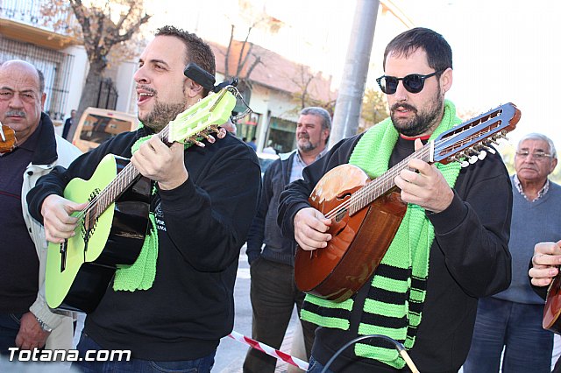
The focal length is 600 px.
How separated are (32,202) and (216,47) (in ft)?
78.1

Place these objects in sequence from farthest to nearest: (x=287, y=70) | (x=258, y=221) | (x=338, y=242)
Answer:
(x=287, y=70) > (x=258, y=221) > (x=338, y=242)

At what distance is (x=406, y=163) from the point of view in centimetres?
223

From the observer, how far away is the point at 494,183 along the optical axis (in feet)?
7.72

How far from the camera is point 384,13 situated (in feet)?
97.1

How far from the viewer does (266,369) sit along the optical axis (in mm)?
4535

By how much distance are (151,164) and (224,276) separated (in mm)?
720

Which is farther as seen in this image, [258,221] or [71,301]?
[258,221]

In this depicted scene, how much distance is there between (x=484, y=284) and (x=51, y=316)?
2.13 metres

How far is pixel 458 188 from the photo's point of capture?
2.39 meters

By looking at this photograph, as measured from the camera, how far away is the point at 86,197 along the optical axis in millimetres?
2766

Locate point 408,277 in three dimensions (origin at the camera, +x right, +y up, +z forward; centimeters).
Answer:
(51, -36, 238)

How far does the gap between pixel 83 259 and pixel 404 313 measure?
133 cm

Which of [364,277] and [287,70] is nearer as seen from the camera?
[364,277]

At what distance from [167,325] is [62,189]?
44.8 inches

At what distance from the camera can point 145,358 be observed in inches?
89.0

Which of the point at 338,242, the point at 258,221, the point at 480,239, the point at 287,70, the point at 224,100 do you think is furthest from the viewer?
the point at 287,70

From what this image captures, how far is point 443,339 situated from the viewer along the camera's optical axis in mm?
2361

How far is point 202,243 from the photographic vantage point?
2.11 m

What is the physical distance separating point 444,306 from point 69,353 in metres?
1.46

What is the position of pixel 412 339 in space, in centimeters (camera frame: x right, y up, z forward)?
(52, -60, 235)

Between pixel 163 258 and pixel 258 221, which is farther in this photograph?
pixel 258 221

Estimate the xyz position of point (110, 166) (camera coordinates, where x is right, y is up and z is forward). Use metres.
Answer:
(-0.73, 0.08, 2.55)
